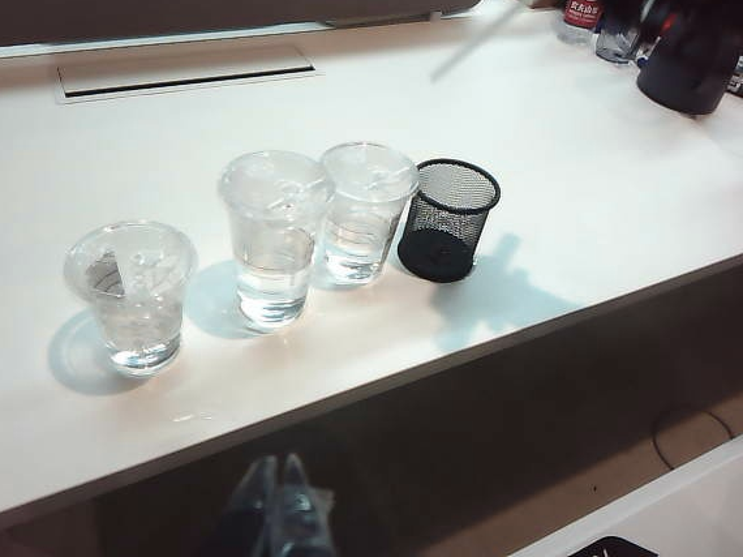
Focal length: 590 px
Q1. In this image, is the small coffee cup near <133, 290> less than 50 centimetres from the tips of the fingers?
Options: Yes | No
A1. Yes

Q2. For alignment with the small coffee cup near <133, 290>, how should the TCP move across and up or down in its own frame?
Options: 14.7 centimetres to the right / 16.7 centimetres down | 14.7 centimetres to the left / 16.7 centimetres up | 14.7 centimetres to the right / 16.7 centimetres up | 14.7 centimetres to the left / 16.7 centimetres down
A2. 14.7 centimetres to the left / 16.7 centimetres down

